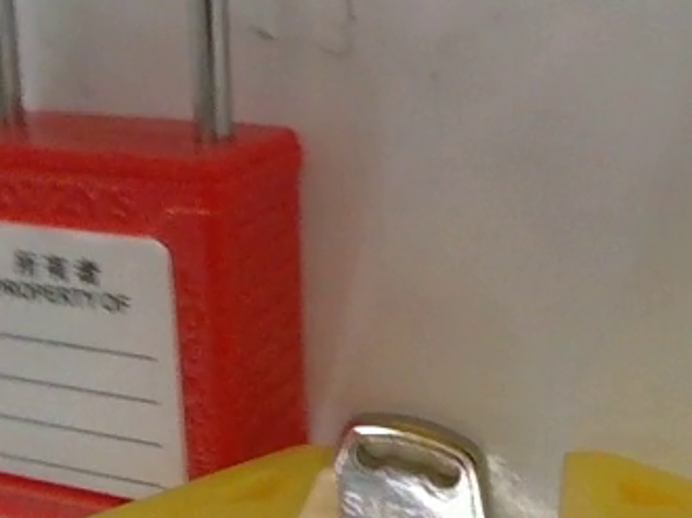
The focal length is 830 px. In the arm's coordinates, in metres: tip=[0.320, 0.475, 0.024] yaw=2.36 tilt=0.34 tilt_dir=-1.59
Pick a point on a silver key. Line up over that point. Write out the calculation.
Silver key: pixel (414, 510)
Going straight down, the gripper lands at: (462, 460)
Offset right in the picture ≈ -0.007 m
Offset up in the picture ≈ -0.008 m
Picture right, in the arm's axes = (cos(yaw), sin(yaw)) = (cos(2.36), sin(2.36)) = (-0.710, 0.704)
Picture up, in the arm's axes = (-sin(yaw), cos(yaw)) = (-0.704, -0.710)
Move = offset right × picture right + offset up × picture up = -0.007 × (-0.710, 0.704) + (-0.008) × (-0.704, -0.710) = (0.011, 0.001) m
Goal = tip + move = (0.320, 0.475) + (0.011, 0.001) = (0.331, 0.476) m
Length of the move = √(0.011² + 0.001²) = 0.011 m
Lined up before the move (within 0.02 m)? 0.011 < 0.02, so yes
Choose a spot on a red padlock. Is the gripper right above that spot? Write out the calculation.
Red padlock: pixel (101, 309)
Going straight down, the gripper lands at: (462, 460)
Offset right in the picture ≈ -0.034 m
Offset up in the picture ≈ 0.023 m
Picture right, in the arm's axes = (cos(yaw), sin(yaw)) = (cos(2.36), sin(2.36)) = (-0.710, 0.704)
Picture up, in the arm's axes = (-sin(yaw), cos(yaw)) = (-0.704, -0.710)
Move = offset right × picture right + offset up × picture up = -0.034 × (-0.710, 0.704) + 0.023 × (-0.704, -0.710) = (0.008, -0.040) m
Goal = tip + move = (0.320, 0.475) + (0.008, -0.040) = (0.328, 0.435) m
Length of the move = √(0.008² + (-0.040)²) = 0.041 m
Lined up (within 0.02 m)? 0.041 ≥ 0.02, so no
